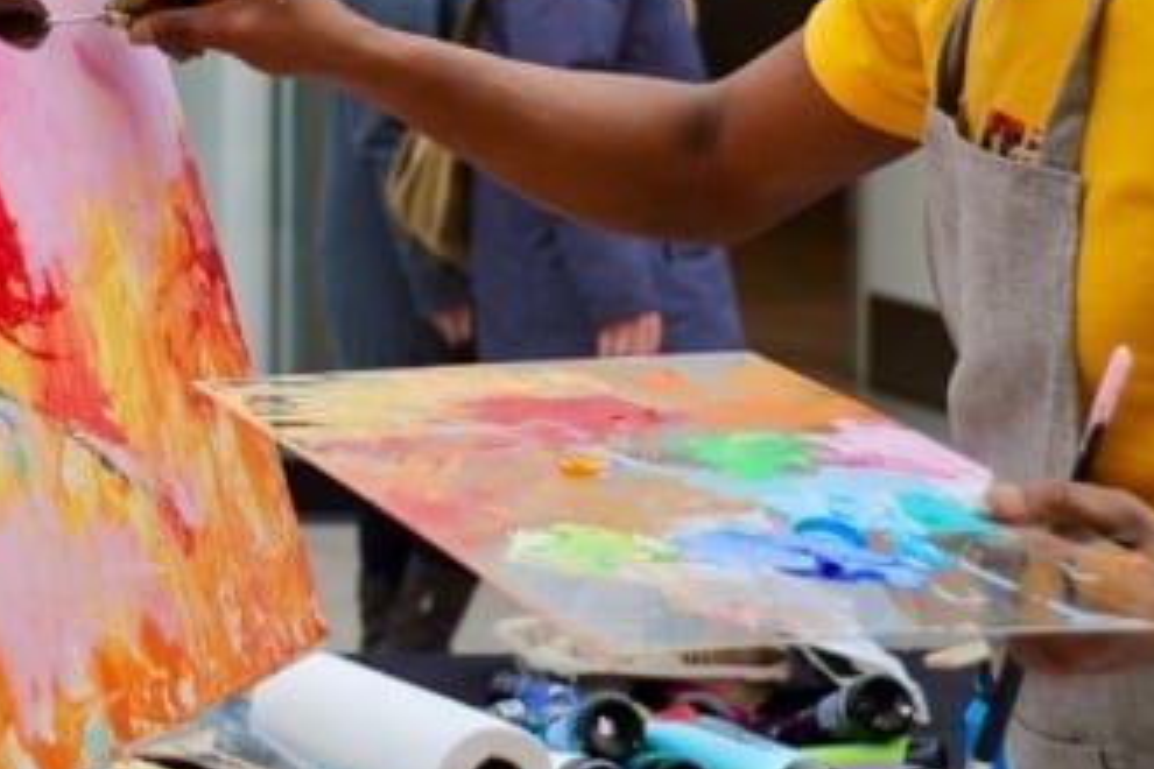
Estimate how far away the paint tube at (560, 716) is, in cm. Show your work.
Opposite edges: (494, 701), (646, 736)
True size ≈ 12.8 cm
Size in the image = √((646 − 494)² + (736 − 701)²) = 156 px
Focal length ≈ 3110 px
Depth = focal length × true size ÷ size in the image = 3110 × 12.8 ÷ 156 = 255.2 cm
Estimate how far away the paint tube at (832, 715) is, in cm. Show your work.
Opposite edges: (766, 724), (915, 717)
True size ≈ 12.3 cm
Size in the image = √((915 − 766)² + (724 − 717)²) = 149 px
Depth = focal length × true size ÷ size in the image = 3110 × 12.3 ÷ 149 = 256.7 cm
